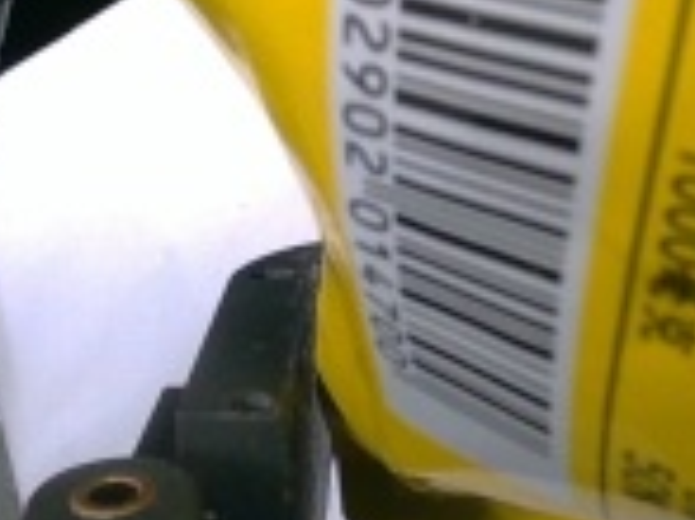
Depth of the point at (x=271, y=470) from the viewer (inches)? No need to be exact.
3
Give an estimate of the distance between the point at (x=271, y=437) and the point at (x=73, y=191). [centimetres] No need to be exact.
28
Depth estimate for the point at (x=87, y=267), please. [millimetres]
320
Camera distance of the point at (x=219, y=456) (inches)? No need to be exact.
3
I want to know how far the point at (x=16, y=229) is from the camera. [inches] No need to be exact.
14
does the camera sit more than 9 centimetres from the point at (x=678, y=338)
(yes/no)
no
